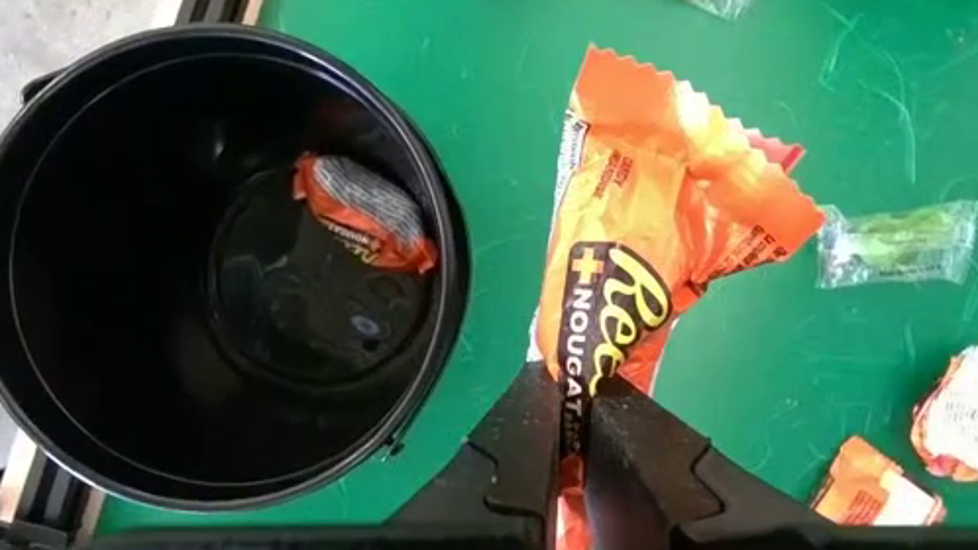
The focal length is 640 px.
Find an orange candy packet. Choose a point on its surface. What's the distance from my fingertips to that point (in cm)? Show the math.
Where the fingertips would meet: pixel (571, 392), depth: about 11.0 cm
Orange candy packet: pixel (364, 207), depth: about 27.7 cm
Forward = object depth - fingertip depth = 27.7 - 11.0 = 16.7 cm
Right of the fingertips: about -7.4 cm
Down from the fingertips: about -5.1 cm
Straight-line distance = sqrt(forward^2 + right^2 + down^2) = sqrt(16.7^2 + (-7.4)^2 + (-5.1)^2) = 19.0 cm
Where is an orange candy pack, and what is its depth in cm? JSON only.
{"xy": [684, 209], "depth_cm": 10.4}
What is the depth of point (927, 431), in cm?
28.1
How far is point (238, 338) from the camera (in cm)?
29.9
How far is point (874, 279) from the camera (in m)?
0.294
